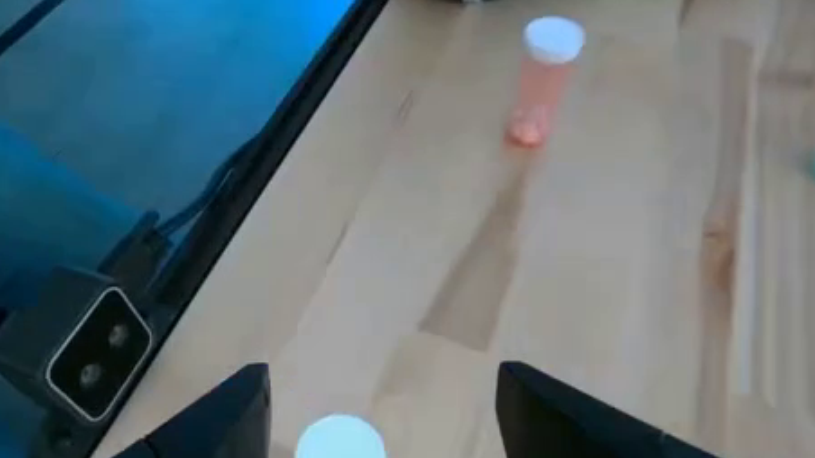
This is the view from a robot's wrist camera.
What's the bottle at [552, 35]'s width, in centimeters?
2.3
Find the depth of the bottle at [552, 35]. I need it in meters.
0.272
